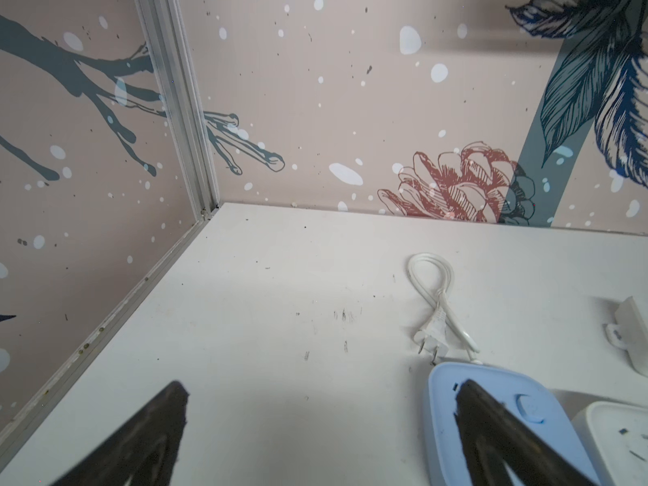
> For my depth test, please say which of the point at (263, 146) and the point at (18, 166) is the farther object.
The point at (263, 146)
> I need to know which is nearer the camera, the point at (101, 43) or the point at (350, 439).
The point at (350, 439)
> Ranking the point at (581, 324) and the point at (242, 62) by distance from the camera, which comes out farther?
The point at (242, 62)
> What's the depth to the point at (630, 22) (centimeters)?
34.8 cm
